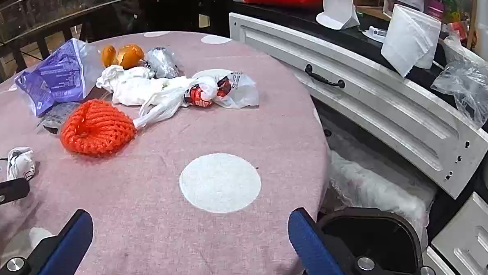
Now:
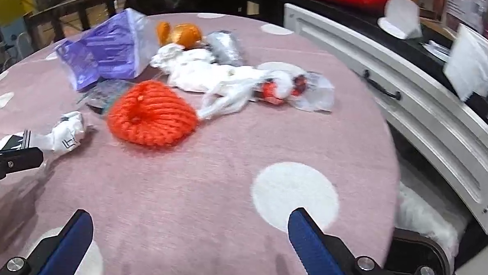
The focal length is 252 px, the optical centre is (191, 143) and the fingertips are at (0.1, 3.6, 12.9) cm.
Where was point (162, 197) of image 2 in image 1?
[106, 195]
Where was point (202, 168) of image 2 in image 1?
[139, 167]
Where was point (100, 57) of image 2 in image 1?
[52, 84]
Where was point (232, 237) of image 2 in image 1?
[163, 219]
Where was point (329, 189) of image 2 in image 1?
[252, 173]
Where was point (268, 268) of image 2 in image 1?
[196, 242]
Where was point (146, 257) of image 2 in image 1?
[94, 243]
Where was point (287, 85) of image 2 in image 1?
[212, 88]
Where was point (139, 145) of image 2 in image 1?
[86, 155]
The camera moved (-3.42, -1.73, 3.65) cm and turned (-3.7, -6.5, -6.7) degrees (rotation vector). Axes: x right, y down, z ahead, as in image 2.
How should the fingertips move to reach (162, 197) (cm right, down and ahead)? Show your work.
In image 1: (106, 195)
Lens distortion: too large to triangulate
Estimated depth ~ 19.3 cm
Right of the camera = (x - centre x) * depth / focal length = (162 - 191) * 19.3 / 252 = -2.2 cm
Down from the camera = (y - centre y) * depth / focal length = (197 - 143) * 19.3 / 252 = 4.1 cm
From the fingertips = (right, down, depth) - fingertips = (-2.2, 4.1, 19.3) - (0.1, 3.6, 12.9) = (-2.3, 0.5, 6.4) cm
Between the fingers? no
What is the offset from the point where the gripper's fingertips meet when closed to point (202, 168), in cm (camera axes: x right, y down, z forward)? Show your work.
In image 1: (139, 167)
Lens distortion: small
Corrected for the turn = (139, 167) rotated by (3.7, 6.5, 6.7) degrees = (167, 146)
Disparity in x = 167 - 202 = -35 px
Pixels from centre = 167 - 191 = -24 px
Depth = (focal length * move right - pixels from centre * move ahead) / disparity = (252 * (-3.42) - (-24) * 3.65) / (-35) = (-861.84 - (-87.6)) / (-35) = -774.24 / (-35) = 22.1 cm
Right of the camera = (x - centre x) * depth / focal length = (202 - 191) * 22.1 / 252 = 1.0 cm
Down from the camera = (y - centre y) * depth / focal length = (168 - 143) * 22.1 / 252 = 2.2 cm
From the fingertips = (right, down, depth) - fingertips = (1.0, 2.2, 22.1) - (0.1, 3.6, 12.9) = (0.9, -1.4, 9.2) cm
Between the fingers? no
